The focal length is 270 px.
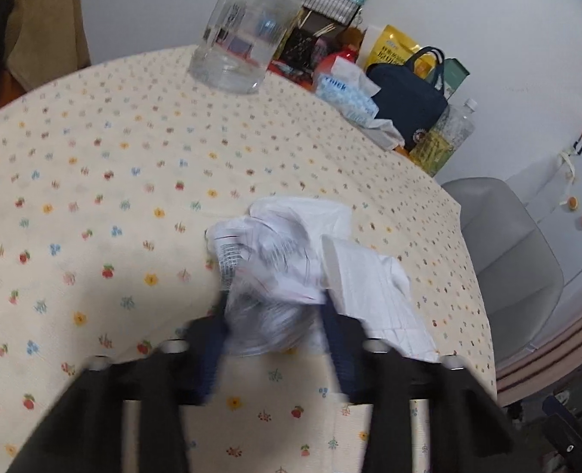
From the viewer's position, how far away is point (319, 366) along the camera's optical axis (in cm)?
14.8

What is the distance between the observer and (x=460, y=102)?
76.6cm

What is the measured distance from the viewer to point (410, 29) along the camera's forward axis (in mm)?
644

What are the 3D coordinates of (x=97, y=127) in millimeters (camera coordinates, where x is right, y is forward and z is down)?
(-169, 173, -96)

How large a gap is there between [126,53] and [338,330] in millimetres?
1398

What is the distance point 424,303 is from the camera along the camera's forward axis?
24.3 centimetres

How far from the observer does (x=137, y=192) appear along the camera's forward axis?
160 millimetres

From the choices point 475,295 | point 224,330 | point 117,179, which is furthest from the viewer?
point 475,295

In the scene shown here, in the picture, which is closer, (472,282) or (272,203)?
(272,203)

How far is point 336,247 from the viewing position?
0.17 m

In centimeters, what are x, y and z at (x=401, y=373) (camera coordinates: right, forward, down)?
(3.2, 6.4, 3.9)

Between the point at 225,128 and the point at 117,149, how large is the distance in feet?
0.41

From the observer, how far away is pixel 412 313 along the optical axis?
0.19m

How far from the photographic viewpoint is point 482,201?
1.887 ft

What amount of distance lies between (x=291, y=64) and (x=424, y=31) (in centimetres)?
52.7

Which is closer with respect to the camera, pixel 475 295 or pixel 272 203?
pixel 272 203

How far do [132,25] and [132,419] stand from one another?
1382 millimetres

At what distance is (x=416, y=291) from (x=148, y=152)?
0.28 m

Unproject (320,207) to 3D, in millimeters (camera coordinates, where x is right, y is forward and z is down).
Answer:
(23, 200, -22)

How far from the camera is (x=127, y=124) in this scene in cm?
19.5

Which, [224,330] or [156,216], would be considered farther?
[156,216]

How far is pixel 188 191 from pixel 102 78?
8.74 inches

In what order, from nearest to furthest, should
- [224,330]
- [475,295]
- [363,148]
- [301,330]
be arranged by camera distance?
[224,330] < [301,330] < [475,295] < [363,148]
